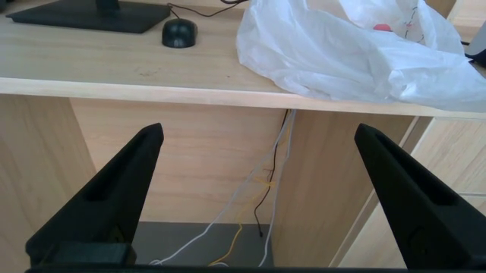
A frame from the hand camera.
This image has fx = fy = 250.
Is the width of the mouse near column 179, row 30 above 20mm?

yes

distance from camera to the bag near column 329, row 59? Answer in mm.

Approximately 234mm.

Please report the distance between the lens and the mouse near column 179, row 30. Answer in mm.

The camera is 366mm from the mouse near column 179, row 30.

